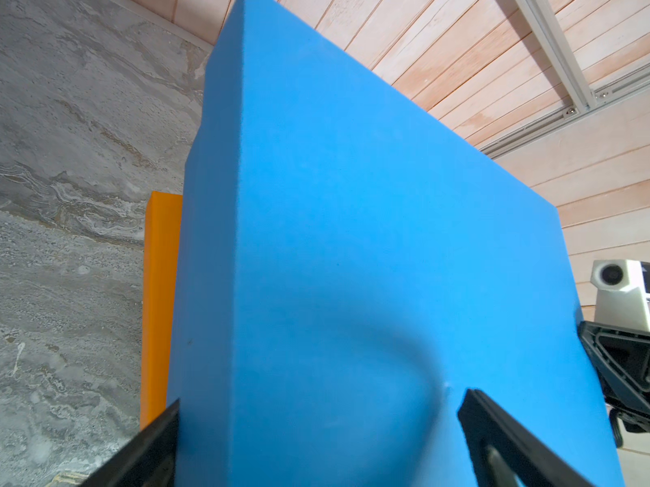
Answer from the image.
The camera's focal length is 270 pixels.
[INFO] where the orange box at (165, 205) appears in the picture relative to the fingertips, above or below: above
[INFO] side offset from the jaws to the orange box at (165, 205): 10.4 cm left
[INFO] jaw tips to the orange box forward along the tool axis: 10.2 cm
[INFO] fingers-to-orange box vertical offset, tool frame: 3.3 cm up
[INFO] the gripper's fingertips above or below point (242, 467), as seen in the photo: above
